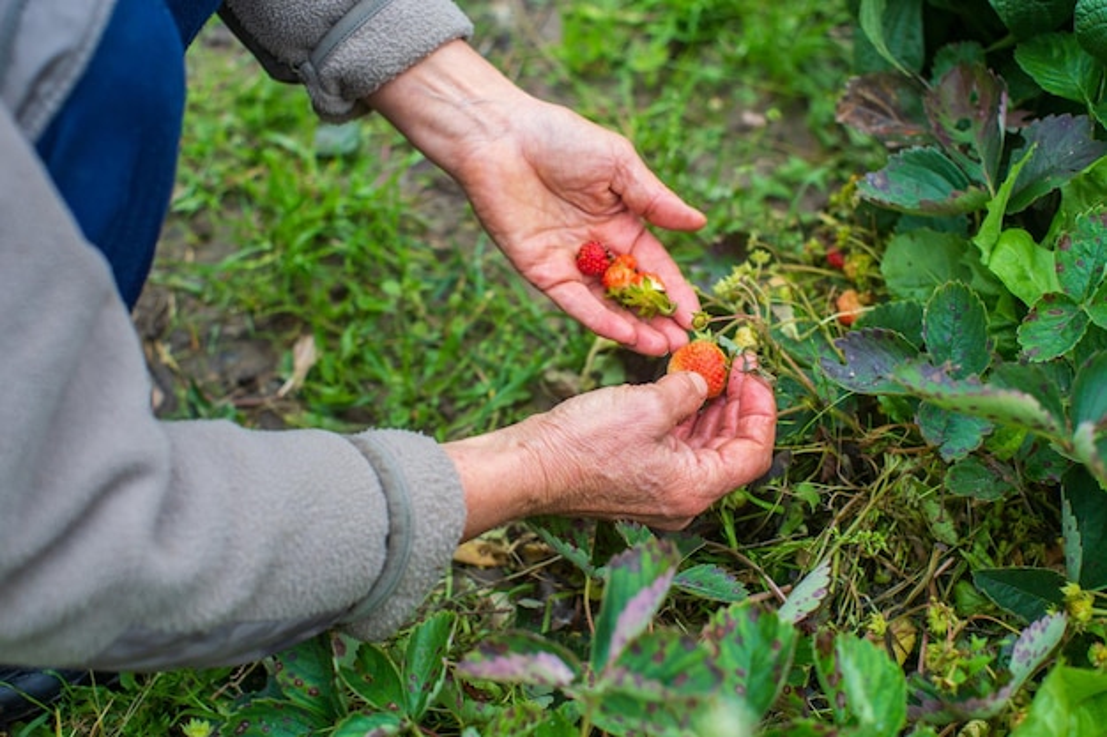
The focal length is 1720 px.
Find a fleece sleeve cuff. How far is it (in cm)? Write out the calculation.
Position in the image: (409, 527)
Edges: (389, 635), (423, 435)
Size in pixels = √((423 - 389)² + (635 - 435)²) = 203 px
Real size ≈ 10.7 cm
Depth = focal length × real size / size in pixels = 1720 × 10.7 / 203 = 90.7 cm
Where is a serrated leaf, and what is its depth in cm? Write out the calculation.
Position in the image: (978, 398)
Edges: (895, 372), (1063, 426)
Size in pixels = √((1063 - 895)² + (426 - 372)²) = 176 px
Real size ≈ 8.9 cm
Depth = focal length × real size / size in pixels = 1720 × 8.9 / 176 = 87.0 cm
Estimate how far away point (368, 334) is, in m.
1.312
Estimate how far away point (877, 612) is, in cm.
102.5
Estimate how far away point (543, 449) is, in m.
0.973
